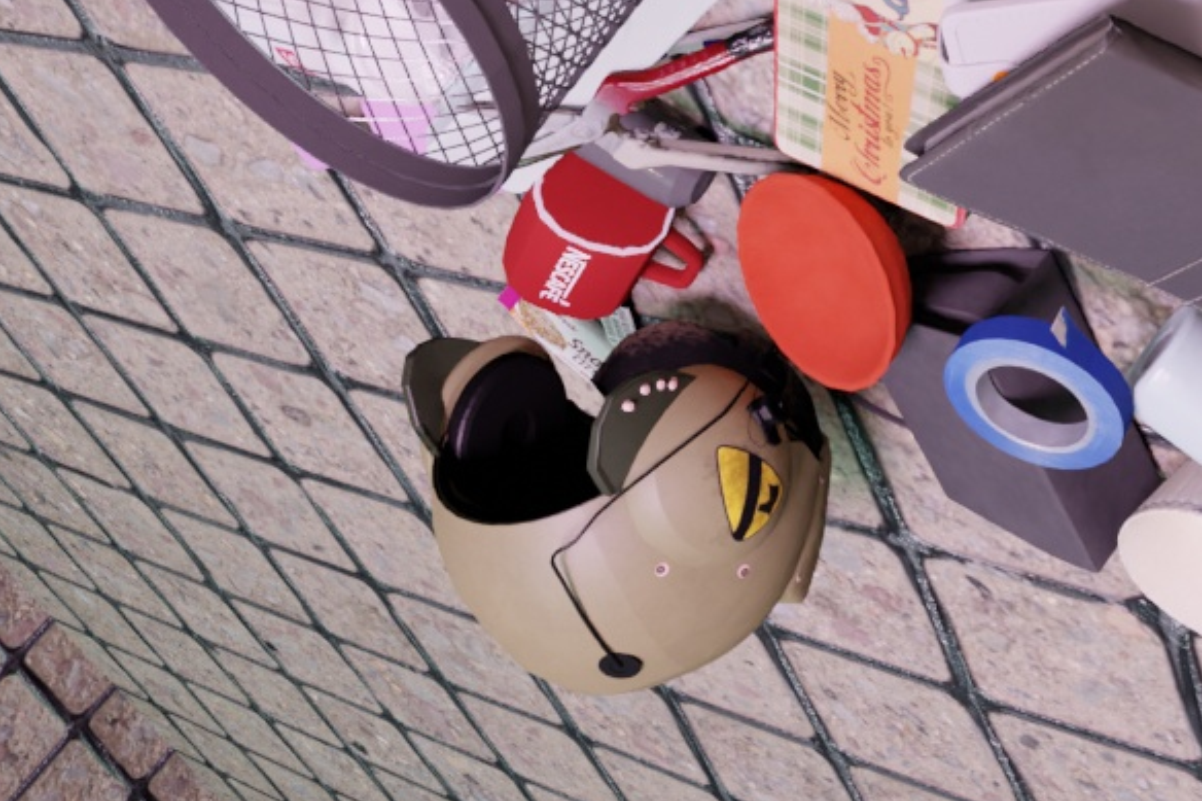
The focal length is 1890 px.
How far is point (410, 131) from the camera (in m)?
1.188
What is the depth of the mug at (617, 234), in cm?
114.0
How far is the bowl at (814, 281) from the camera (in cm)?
99.4
